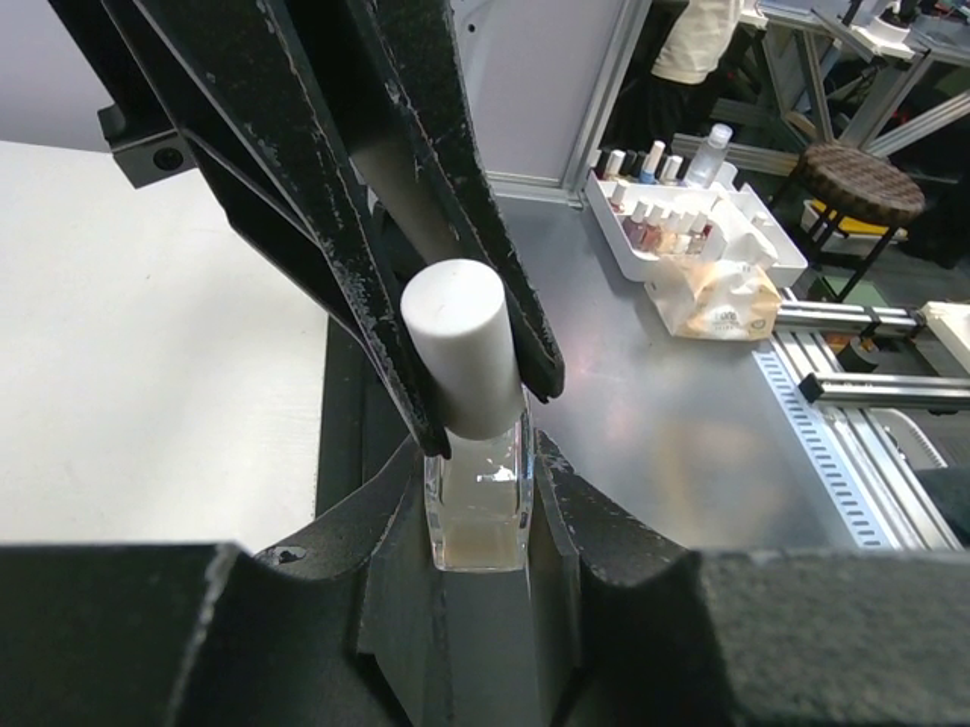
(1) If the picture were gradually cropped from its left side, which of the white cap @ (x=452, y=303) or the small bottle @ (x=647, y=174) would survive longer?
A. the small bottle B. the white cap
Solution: A.
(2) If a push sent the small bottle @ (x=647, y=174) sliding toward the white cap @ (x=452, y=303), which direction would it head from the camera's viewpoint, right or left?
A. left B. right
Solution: A.
